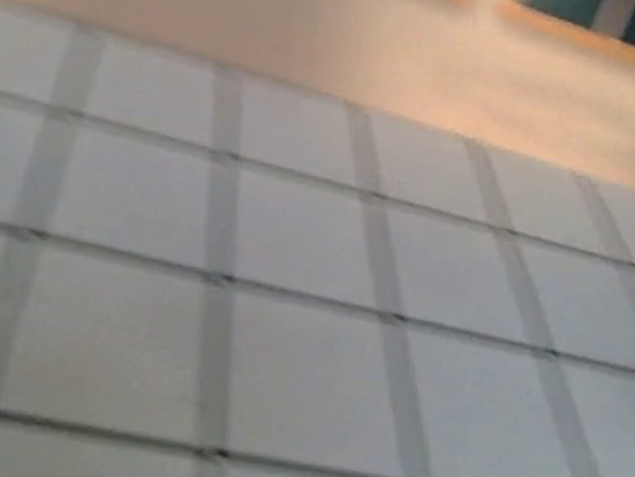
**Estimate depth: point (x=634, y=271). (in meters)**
The depth is 0.548 meters.

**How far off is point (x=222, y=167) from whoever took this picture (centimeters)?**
The depth is 45.2 centimeters.

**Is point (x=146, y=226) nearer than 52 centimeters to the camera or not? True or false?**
true

